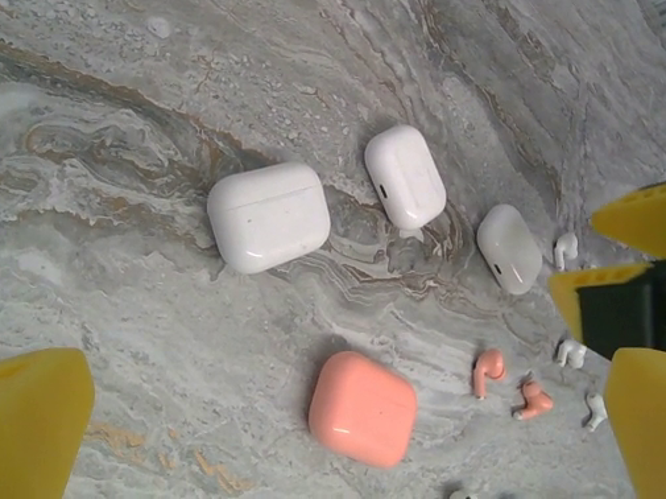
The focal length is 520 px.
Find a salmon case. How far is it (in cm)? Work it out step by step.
Location: (363, 408)
Edge pixels: (348, 455), (379, 364)
Size in pixels = √((379 - 348)² + (455 - 364)²) = 96 px
Real size ≈ 4.3 cm
Depth = focal length · real size / size in pixels = 520 · 4.3 / 96 = 23.3 cm
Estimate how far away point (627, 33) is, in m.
0.668
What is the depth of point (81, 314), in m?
0.190
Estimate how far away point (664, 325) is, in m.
0.257
